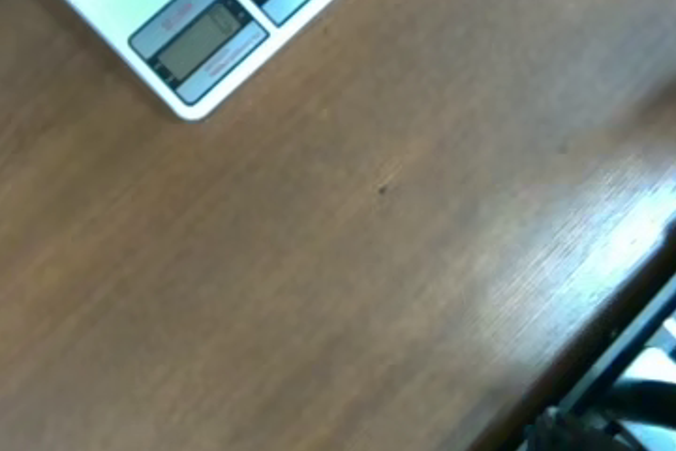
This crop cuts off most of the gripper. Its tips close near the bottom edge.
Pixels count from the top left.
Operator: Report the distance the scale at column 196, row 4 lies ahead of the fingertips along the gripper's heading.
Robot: 12.4 inches
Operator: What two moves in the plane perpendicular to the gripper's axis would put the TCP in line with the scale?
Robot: Left 1.3 inches, up 1.1 inches
